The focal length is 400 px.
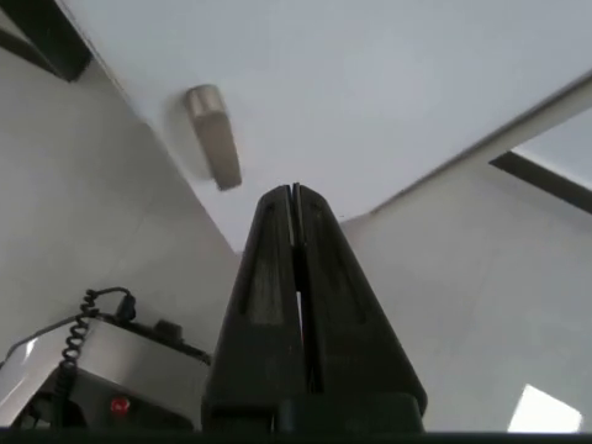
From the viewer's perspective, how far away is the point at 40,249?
95.4 centimetres

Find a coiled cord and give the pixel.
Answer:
[67,369]

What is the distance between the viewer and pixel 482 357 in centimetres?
95.3

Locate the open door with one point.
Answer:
[389, 85]

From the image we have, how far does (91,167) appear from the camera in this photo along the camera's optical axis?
0.982m

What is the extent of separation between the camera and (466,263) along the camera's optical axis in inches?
38.88

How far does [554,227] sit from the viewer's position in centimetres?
100.3

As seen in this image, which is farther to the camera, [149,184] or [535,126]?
[149,184]

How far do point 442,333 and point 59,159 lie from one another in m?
1.029

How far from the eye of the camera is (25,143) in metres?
0.987

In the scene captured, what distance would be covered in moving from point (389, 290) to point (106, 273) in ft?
2.239

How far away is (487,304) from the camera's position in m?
0.973

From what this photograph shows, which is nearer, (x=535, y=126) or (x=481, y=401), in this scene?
(x=535, y=126)

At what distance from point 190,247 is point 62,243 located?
1.064 feet

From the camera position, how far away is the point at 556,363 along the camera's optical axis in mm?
954

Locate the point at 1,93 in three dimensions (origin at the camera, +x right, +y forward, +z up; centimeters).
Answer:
(-77.7, 99.7, 34.1)

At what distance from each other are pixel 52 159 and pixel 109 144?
153 millimetres

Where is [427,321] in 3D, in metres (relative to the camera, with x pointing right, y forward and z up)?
(0.302, 0.963, -0.230)
